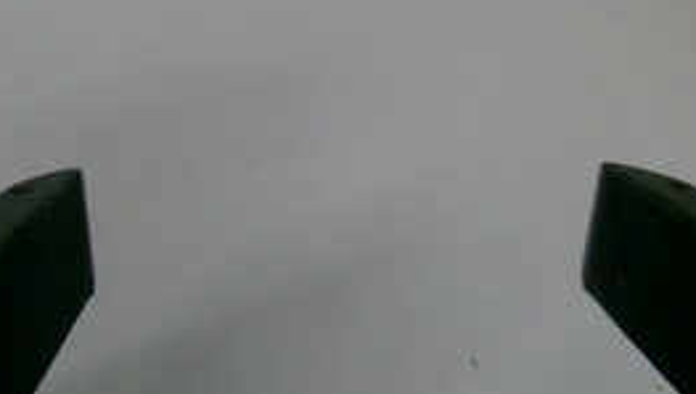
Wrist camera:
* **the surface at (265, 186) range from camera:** 16.1 centimetres.
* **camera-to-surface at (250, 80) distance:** 18.0 centimetres.
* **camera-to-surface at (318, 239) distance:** 15.5 centimetres.
